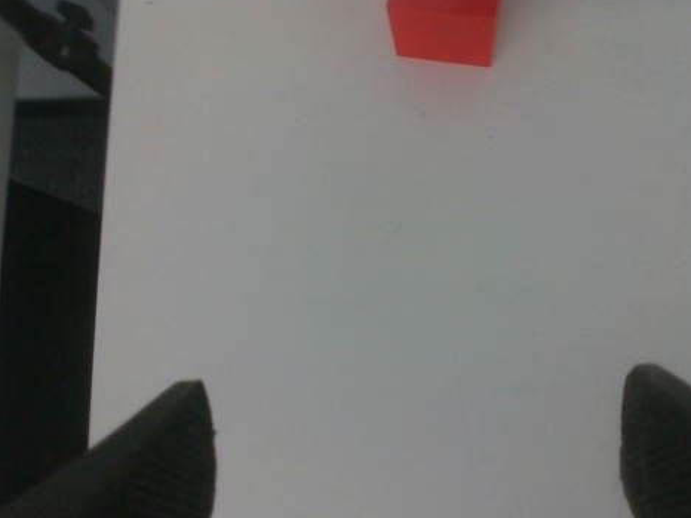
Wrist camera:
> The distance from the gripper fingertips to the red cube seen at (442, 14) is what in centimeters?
22.9 centimeters
